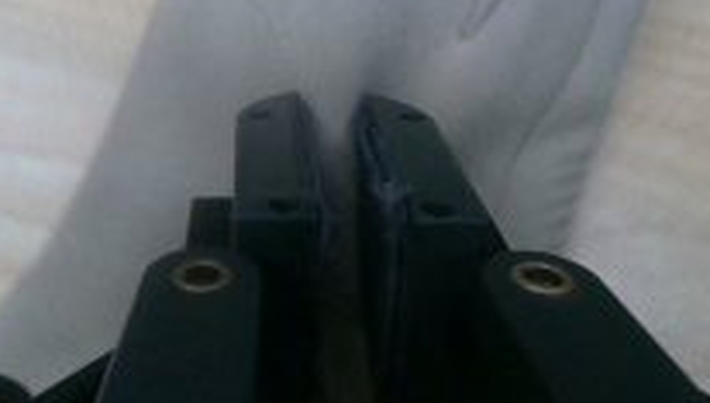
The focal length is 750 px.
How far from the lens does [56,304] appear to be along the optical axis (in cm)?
10.1

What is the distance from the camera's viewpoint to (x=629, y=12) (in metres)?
0.126

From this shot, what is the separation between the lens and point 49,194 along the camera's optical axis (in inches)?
4.75

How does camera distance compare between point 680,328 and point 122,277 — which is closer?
point 122,277

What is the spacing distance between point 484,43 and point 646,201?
46 millimetres

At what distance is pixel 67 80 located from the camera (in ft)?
0.427

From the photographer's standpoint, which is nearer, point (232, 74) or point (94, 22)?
point (232, 74)

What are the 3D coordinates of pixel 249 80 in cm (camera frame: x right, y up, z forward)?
(-1.5, 1.7, 10.3)

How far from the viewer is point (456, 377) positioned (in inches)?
3.08

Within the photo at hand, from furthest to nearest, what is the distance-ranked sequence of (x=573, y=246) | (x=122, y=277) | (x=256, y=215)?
(x=573, y=246) → (x=122, y=277) → (x=256, y=215)

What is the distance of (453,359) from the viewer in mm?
78

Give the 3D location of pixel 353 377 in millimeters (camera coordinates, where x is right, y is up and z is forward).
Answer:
(-1, -20, 88)

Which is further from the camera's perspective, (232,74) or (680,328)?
(680,328)

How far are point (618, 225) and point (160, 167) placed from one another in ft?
0.250

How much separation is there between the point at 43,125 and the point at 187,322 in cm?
7.9

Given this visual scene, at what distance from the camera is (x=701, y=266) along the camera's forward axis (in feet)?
0.427

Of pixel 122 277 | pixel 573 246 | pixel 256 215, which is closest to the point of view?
pixel 256 215

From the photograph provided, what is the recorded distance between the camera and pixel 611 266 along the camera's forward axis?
0.127 m

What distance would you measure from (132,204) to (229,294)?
4.2 centimetres

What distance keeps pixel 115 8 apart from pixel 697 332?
0.114 meters

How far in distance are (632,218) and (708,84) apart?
3.4 centimetres

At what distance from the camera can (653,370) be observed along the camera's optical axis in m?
0.062

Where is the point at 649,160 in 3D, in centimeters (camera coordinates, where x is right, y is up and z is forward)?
(5.0, 0.8, 13.7)
